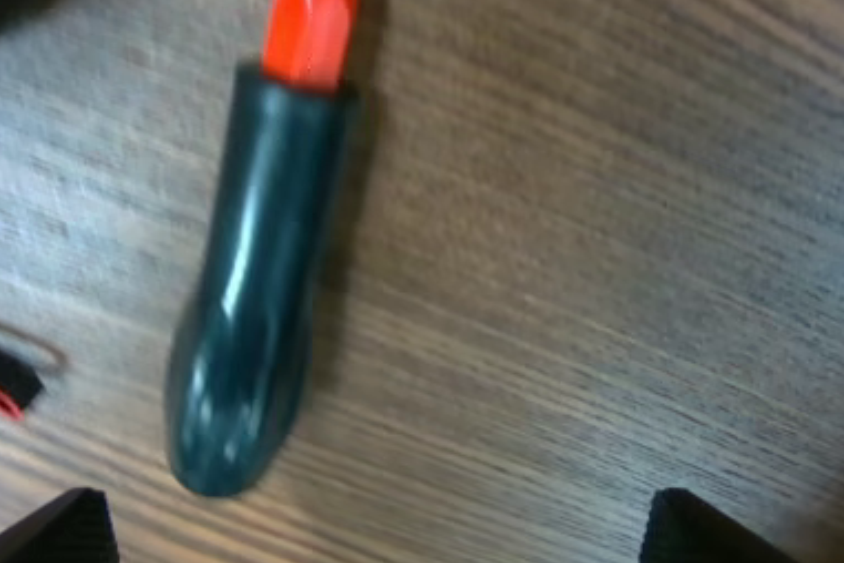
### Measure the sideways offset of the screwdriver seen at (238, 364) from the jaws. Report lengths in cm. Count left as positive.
+2.2

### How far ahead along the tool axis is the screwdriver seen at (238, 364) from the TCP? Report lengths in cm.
2.3

